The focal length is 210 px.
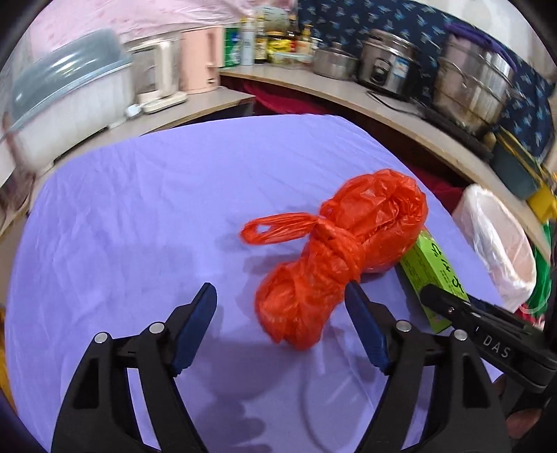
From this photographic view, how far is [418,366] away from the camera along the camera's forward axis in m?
0.046

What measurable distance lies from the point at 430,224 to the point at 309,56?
809mm

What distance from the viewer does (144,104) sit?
442 mm

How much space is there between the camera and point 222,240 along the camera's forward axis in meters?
0.191

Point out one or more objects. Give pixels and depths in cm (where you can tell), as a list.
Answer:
- grey-lidded white plastic container (65, 101)
- wrinkled purple tablecloth (139, 216): 19.4 cm

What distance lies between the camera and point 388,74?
0.543 metres

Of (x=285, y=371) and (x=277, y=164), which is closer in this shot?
(x=285, y=371)

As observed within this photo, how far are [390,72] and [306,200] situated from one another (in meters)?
0.696

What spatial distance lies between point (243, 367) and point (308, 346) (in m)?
0.047

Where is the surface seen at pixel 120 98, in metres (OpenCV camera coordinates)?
(-0.411, -0.331, 0.366)

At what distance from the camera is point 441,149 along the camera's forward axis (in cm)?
35.9

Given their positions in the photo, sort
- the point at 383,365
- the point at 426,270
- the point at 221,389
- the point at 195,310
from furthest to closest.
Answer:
the point at 426,270 → the point at 221,389 → the point at 195,310 → the point at 383,365

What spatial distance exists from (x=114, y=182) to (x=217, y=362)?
0.843ft

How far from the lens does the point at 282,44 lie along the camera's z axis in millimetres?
724

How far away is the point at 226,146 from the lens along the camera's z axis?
0.295 meters

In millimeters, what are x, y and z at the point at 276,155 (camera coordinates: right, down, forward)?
(-4, -100, 292)

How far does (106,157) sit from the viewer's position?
25.8cm

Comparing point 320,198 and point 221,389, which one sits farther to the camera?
point 320,198
